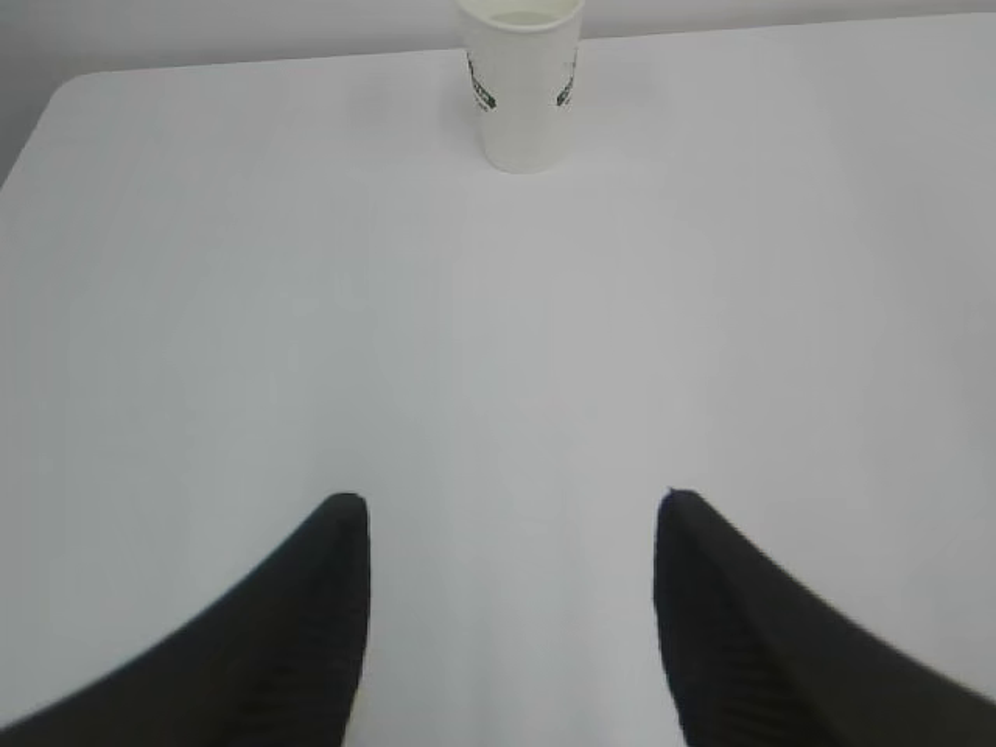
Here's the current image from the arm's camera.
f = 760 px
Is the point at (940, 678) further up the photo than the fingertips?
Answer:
No.
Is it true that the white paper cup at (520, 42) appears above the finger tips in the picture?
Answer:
Yes.
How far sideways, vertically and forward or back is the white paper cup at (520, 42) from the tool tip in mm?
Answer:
8 millimetres to the right, 78 millimetres up and 370 millimetres forward in the gripper frame.
